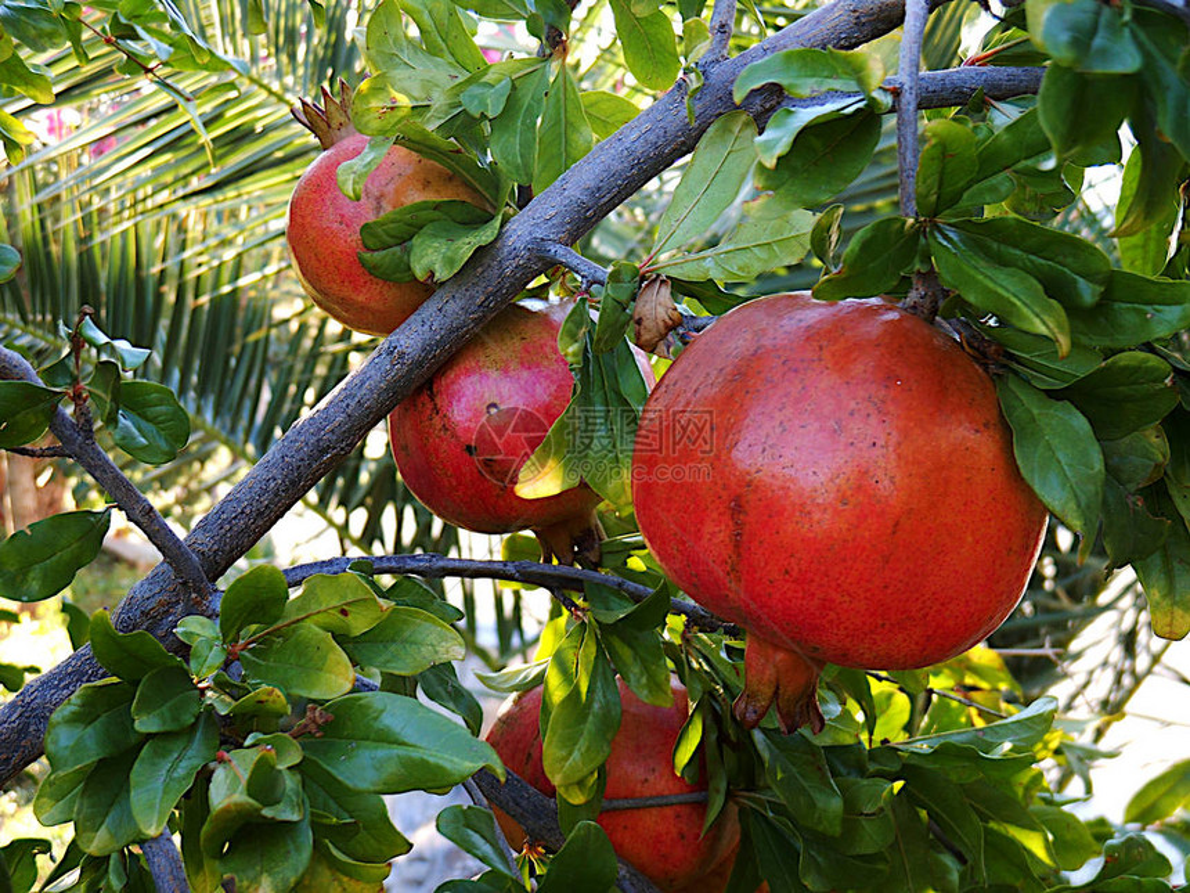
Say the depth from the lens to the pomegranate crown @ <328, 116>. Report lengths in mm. 558 millimeters.
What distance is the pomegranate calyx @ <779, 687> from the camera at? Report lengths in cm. 44.1 centimeters.
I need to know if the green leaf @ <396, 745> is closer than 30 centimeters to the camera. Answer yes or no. No.
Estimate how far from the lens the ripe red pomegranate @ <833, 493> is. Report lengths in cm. 38.8 centimeters.
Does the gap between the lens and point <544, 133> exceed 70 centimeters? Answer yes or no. No.
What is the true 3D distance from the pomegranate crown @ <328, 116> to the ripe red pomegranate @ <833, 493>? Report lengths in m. 0.253 meters.
